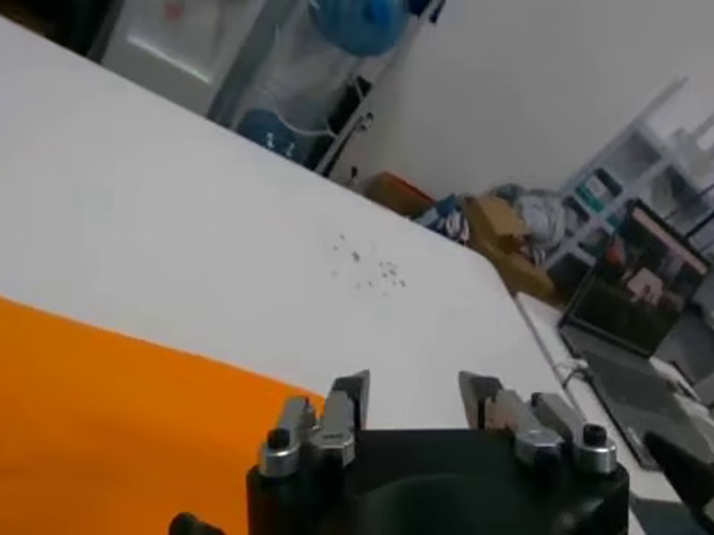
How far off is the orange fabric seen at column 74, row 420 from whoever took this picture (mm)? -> 258
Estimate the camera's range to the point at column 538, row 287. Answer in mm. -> 2217
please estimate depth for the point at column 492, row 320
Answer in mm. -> 669
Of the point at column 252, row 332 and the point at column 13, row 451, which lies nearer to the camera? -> point at column 13, row 451
